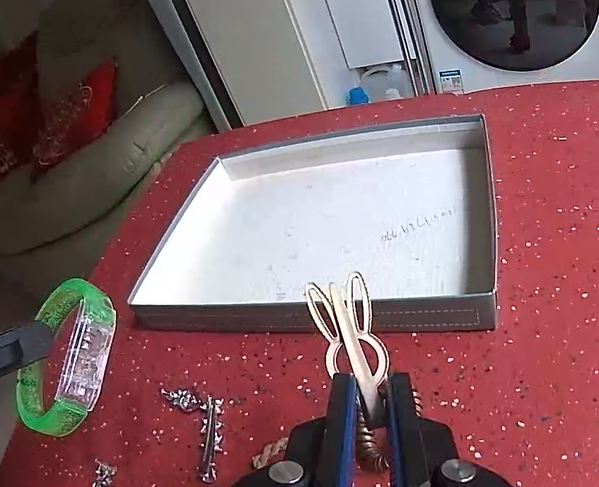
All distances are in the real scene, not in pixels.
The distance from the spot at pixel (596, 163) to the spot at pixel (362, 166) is twenty-three centimetres.
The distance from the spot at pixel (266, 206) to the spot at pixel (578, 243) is twenty-nine centimetres.
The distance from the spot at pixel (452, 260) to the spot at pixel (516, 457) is fifteen centimetres.
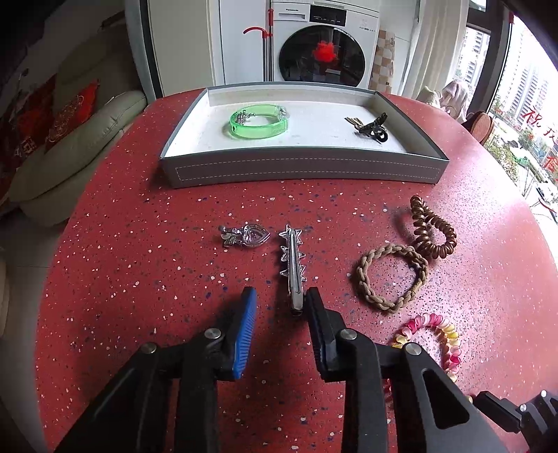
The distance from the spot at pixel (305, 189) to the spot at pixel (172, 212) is twelve centimetres.
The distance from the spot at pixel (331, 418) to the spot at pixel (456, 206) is twenty-four centimetres.
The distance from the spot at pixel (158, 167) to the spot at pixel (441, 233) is thirty-one centimetres.
